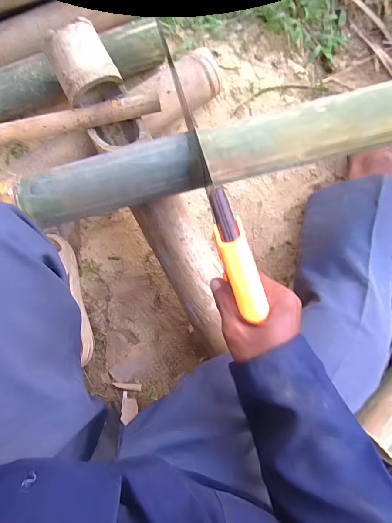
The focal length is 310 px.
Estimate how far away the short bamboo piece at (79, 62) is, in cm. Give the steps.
Endpoints: (83, 17), (120, 93)
Real span: about 13.5 cm
Apparent span = sqrt((120 - 83)^2 + (93 - 17)^2) = 85 px
Depth = focal length * real span / apparent span = 310 * 13.5 / 85 = 49.2 cm
